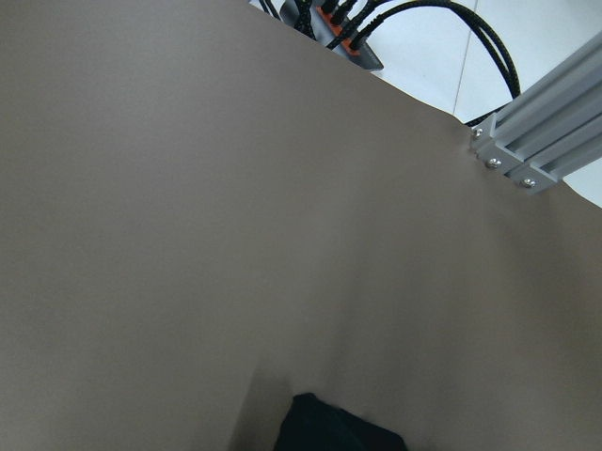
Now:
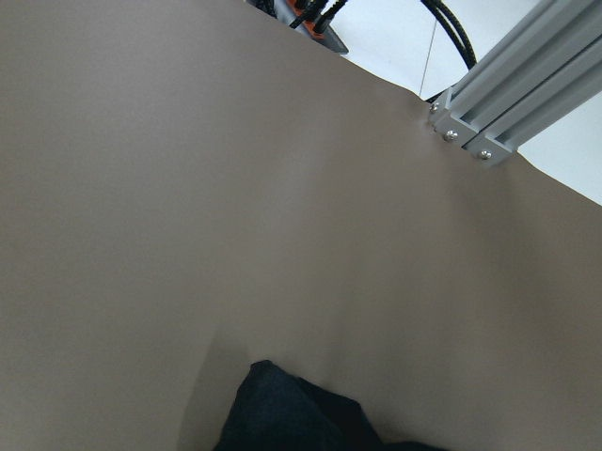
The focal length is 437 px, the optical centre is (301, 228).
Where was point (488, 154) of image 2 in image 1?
[532, 182]
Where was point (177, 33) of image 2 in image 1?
[218, 58]
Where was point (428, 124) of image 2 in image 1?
[470, 151]
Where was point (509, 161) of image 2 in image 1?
[553, 189]
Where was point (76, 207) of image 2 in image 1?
[121, 245]
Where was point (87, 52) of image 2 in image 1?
[130, 80]
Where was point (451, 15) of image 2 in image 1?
[495, 36]
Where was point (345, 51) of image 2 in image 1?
[380, 66]
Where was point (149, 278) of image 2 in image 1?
[193, 319]
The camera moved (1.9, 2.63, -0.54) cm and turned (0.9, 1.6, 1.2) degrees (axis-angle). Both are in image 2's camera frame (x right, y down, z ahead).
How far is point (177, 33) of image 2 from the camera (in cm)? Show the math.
In image 1: (218, 58)
Lens distortion: small
With the camera's turn undone = (218, 58) rotated by (-0.9, -1.6, -1.2) degrees = (202, 67)
Parallax in y = 67 - 33 = 34 px
Pixels from centre = 67 - 228 = -161 px
Depth = (focal length · move down - pixels from centre · move ahead) / parallax = (437 · 2.63 - (-161) · (-0.54)) / 34 = (1149.31 - 86.94) / 34 = 1062.37 / 34 = 31.2 cm
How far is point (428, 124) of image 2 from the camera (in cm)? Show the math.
In image 1: (470, 151)
Lens distortion: small
With the camera's turn undone = (470, 151) rotated by (-0.9, -1.6, -1.2) degrees = (454, 155)
Parallax in y = 155 - 124 = 31 px
Pixels from centre = 155 - 228 = -73 px
Depth = (focal length · move down - pixels from centre · move ahead) / parallax = (437 · 2.63 - (-73) · (-0.54)) / 31 = (1149.31 - 39.42) / 31 = 1109.89 / 31 = 35.8 cm
